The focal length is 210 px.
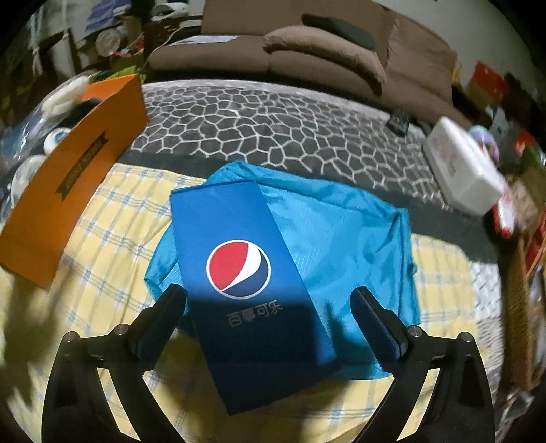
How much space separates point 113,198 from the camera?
7.67 inches

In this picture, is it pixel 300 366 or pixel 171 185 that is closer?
pixel 300 366

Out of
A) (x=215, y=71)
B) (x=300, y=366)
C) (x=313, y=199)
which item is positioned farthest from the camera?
(x=215, y=71)

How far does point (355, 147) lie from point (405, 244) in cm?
18.5

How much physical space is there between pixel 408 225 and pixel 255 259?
6.32 inches

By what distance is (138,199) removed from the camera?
7.75 inches

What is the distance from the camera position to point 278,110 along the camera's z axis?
12.66 inches

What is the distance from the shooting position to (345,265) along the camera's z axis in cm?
17.8

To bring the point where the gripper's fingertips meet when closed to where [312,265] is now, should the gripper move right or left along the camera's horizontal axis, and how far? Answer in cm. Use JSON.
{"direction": "right", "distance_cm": 3.7}

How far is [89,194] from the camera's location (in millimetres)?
188

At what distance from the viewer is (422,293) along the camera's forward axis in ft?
0.567

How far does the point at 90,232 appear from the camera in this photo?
0.169 meters

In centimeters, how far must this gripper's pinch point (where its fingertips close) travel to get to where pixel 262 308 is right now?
1.6

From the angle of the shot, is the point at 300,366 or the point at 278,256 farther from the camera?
the point at 278,256

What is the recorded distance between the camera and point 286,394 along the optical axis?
92 mm

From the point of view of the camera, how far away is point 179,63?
672mm

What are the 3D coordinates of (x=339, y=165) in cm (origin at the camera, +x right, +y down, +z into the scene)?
(9.5, -8.0, 26.0)

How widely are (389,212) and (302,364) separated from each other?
17.2cm

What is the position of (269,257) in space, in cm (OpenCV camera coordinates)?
(0.1, 2.1, 14.2)

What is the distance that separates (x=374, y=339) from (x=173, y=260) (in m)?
0.143

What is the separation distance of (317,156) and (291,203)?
108 mm

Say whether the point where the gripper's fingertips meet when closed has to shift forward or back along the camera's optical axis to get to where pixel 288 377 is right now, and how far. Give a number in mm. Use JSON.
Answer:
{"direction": "back", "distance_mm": 31}

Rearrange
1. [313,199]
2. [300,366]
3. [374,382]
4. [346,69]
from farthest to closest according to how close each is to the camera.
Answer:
[346,69], [313,199], [374,382], [300,366]

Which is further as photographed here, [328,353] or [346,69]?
[346,69]

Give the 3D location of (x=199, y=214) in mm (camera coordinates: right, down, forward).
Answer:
(-50, -9, 150)

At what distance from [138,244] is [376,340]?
19.8cm

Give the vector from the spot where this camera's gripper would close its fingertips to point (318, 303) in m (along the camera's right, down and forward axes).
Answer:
(0.040, 0.026, 0.030)
